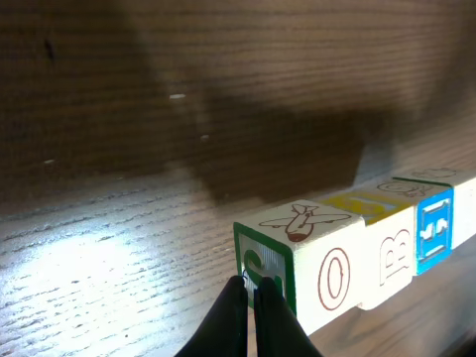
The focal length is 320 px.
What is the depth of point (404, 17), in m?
0.162
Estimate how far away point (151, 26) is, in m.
0.101
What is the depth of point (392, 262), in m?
0.114
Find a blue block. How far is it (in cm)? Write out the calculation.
Pixel: (433, 229)
Endpoints: (432, 265), (435, 195)
Apparent span = √((435 − 432)² + (265 − 195)²) = 70 px
Physical span ≈ 3.0 cm
Depth = focal length × physical span / apparent span = 320 × 3.0 / 70 = 13.7 cm
